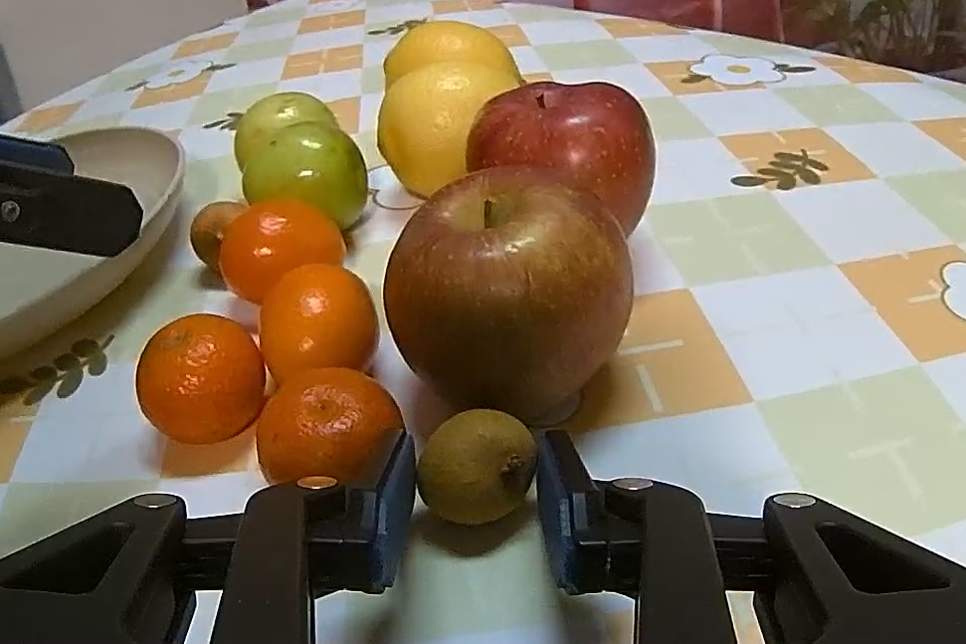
Prompt: Which way should the tangerine near (202, 374) be pushed to move it toward the nearest side edge of the photo, right or left?
Response: left

Prompt: After rotating the image 180 degrees, is the tangerine near (202, 374) on the left or right of the apple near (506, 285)?
Response: right

